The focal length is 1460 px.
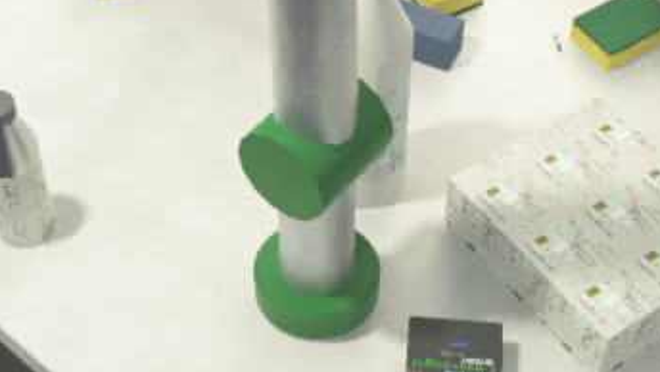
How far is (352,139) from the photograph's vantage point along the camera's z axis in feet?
3.61

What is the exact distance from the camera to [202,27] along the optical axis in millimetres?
1488

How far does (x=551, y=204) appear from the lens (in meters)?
1.26

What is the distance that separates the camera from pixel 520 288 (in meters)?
1.26

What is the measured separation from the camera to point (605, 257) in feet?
4.02

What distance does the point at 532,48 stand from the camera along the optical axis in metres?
1.47

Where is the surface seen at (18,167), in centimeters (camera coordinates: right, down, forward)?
(-26.2, -1.5, 122.5)

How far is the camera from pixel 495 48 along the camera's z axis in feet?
4.82

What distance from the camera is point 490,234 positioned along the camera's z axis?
126.1 cm

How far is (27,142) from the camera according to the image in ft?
4.01
